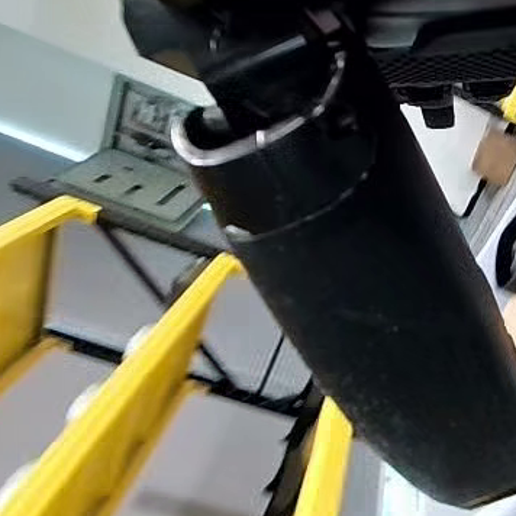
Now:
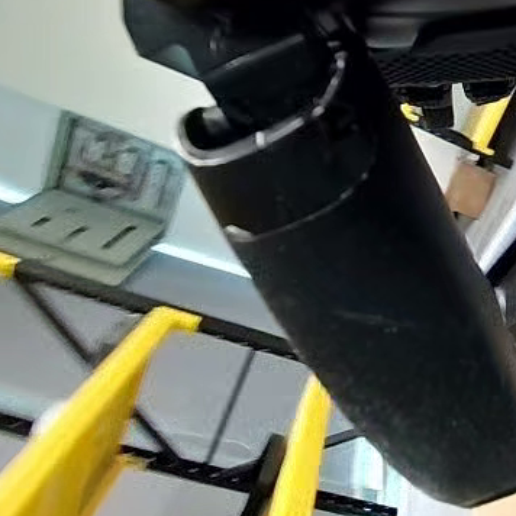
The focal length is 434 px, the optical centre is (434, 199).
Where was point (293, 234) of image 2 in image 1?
on the gripper
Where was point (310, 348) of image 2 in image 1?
on the gripper
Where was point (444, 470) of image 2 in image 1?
on the gripper
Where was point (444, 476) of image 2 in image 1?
on the gripper
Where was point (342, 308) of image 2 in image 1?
on the gripper
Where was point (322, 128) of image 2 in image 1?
on the gripper
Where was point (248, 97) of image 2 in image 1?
on the gripper
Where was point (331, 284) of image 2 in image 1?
on the gripper
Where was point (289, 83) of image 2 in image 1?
on the gripper
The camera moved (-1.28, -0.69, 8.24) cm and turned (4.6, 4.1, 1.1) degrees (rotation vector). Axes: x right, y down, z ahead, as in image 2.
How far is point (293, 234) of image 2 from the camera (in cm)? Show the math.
Same point in image 1: it moves with the camera, so can't triangulate
Depth by eye ≈ 6.3 cm
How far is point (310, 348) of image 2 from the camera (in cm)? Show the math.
Same point in image 1: it moves with the camera, so can't triangulate
Depth by eye ≈ 7.3 cm
